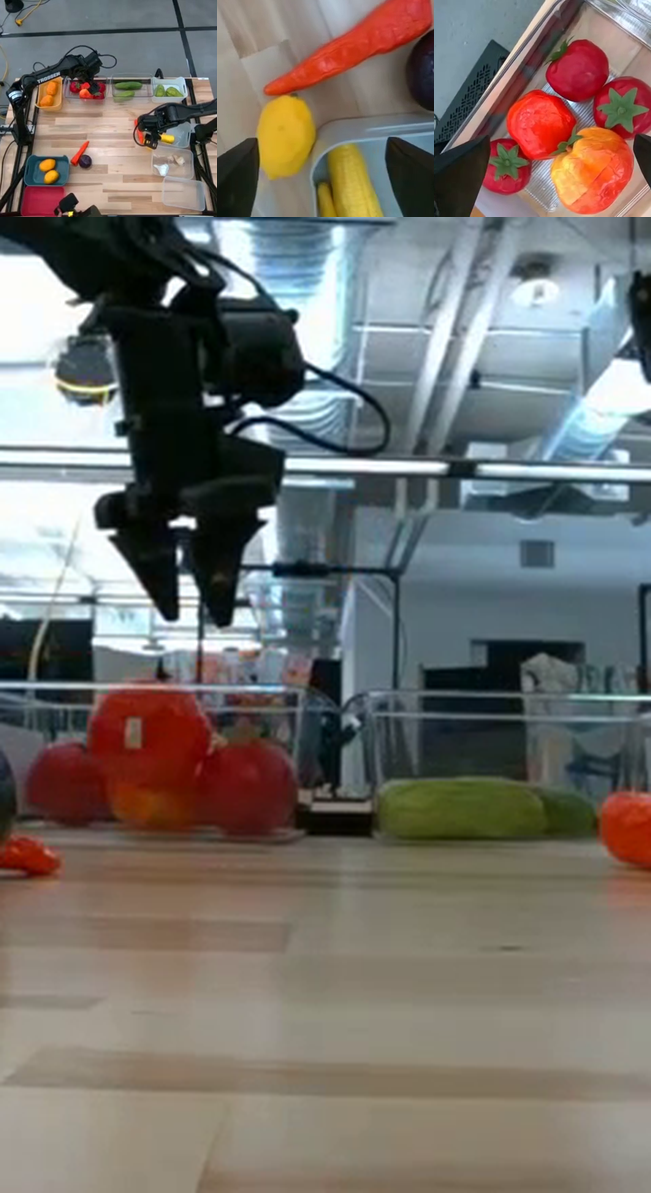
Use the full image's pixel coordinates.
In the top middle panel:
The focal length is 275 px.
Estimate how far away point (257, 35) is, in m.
0.230
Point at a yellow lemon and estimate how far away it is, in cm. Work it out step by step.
Pixel: (286, 134)
Endpoints: (282, 95), (290, 175)
Span in pixels = sqrt((290 - 282)**2 + (175 - 95)**2) = 80 px
Real span ~ 6.2 cm
Depth = focal length * real span / span in pixels = 275 * 6.2 / 80 = 21.3 cm
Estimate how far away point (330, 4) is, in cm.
22.7
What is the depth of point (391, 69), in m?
0.235
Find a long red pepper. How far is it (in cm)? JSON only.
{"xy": [352, 39], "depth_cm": 20.4}
